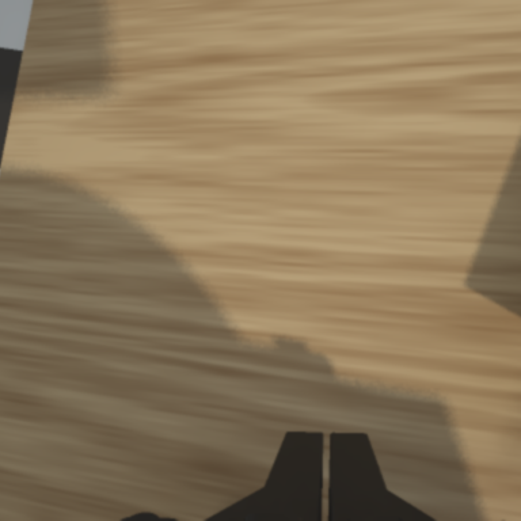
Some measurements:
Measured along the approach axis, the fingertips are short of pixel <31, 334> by 4cm.
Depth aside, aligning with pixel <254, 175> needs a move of 2cm left and 4cm up.
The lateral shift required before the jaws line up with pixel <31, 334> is 7cm left.
